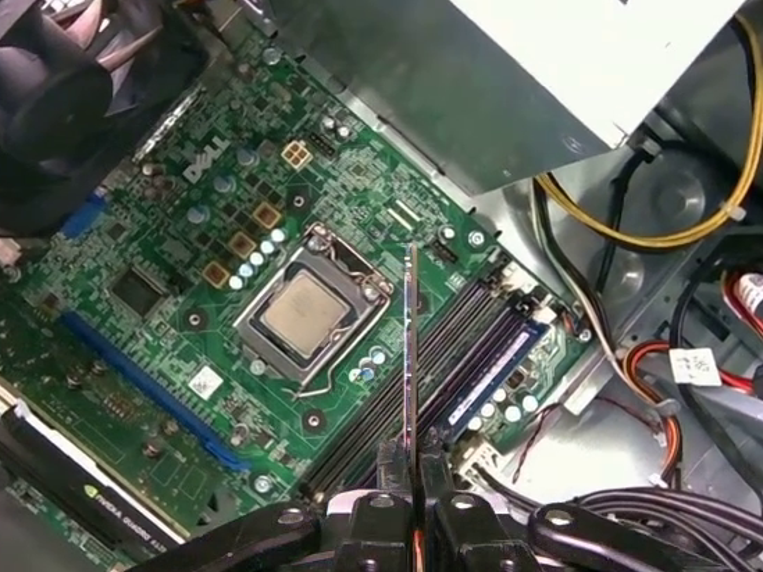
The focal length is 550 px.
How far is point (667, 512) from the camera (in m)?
0.218
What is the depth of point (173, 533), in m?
0.193
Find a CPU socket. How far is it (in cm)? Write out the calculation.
Position in the image: (325, 297)
Edge pixels: (270, 364), (358, 255)
Size in the image = √((358 − 270)² + (364 − 255)²) = 140 px
Actual size ≈ 6.6 cm
Depth = focal length × actual size / size in the image = 550 × 6.6 / 140 = 25.9 cm
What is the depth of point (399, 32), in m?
0.165
